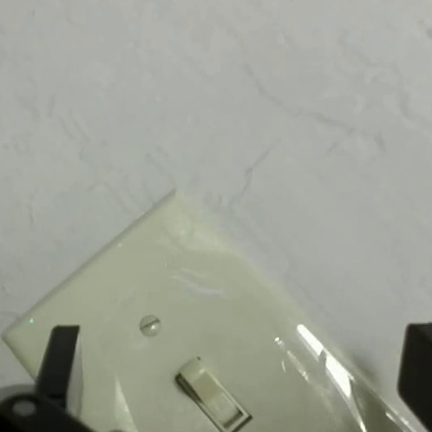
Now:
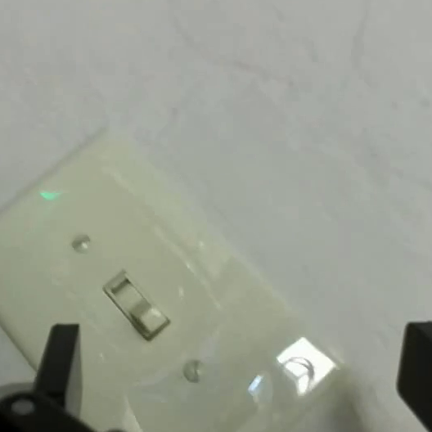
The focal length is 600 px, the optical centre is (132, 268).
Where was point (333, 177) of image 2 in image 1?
[430, 250]
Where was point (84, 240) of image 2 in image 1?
[153, 322]
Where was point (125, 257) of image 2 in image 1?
[199, 341]
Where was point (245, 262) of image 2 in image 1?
[333, 349]
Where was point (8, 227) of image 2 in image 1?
[68, 304]
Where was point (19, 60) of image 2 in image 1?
[73, 111]
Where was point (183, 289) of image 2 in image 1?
[265, 380]
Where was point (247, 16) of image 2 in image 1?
[327, 61]
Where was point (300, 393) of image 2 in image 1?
out of view
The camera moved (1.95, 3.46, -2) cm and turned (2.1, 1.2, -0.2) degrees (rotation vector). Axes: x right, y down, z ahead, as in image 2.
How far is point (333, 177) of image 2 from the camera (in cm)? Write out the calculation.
Match in image 1: (430, 250)
Lens distortion: small
Corrected for the turn = (430, 250) rotated by (-2.1, -1.2, 0.2) degrees = (414, 273)
Parallax in y = 273 - 177 = 96 px
Pixels from centre = 273 - 268 = 5 px
Depth = (focal length × move down - pixels from centre × move ahead) / parallax = (600 × 3.46 - 5 × (-2)) / 96 = (2076 - (-10)) / 96 = 2086 / 96 = 21.7 cm
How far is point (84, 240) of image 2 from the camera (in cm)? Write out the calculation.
Match in image 1: (153, 322)
Lens distortion: small
Corrected for the turn = (153, 322) rotated by (-2.1, -1.2, 0.2) degrees = (140, 344)
Parallax in y = 344 - 240 = 104 px
Pixels from centre = 344 - 268 = 76 px
Depth = (focal length × move down - pixels from centre × move ahead) / parallax = (600 × 3.46 - 76 × (-2)) / 104 = (2076 - (-152)) / 104 = 2228 / 104 = 21.4 cm
